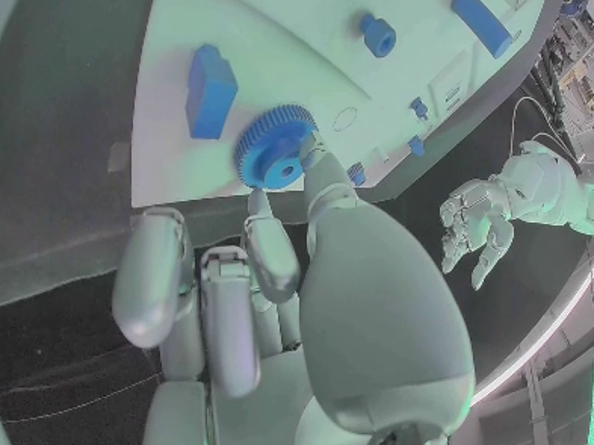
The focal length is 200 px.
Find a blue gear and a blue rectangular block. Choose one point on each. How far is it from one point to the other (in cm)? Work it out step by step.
Blue gear: pixel (266, 156), depth ≈ 12.1 cm
Blue rectangular block: pixel (210, 80), depth ≈ 5.5 cm
Gap in the image plane ≈ 0.5 cm
Depth gap = 12.1 - 5.5 = 6.6 cm
Distance = √(gap in the image plane² + depth gap²) = √(0.5² + 6.6²) = 6.6 cm
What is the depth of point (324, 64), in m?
0.105
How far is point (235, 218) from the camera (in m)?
0.210
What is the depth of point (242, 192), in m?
0.169
